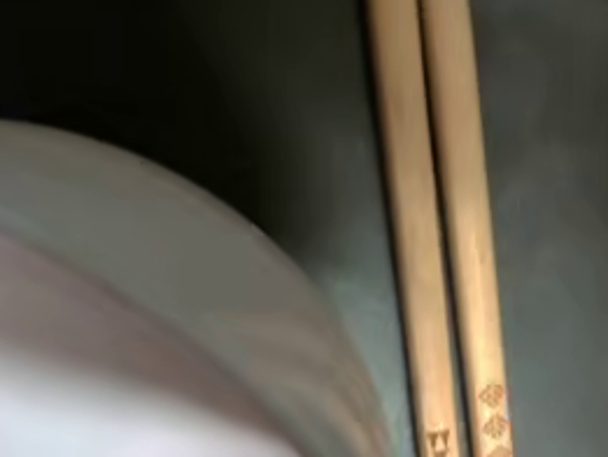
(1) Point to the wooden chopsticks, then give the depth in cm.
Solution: [436, 213], 12.4cm
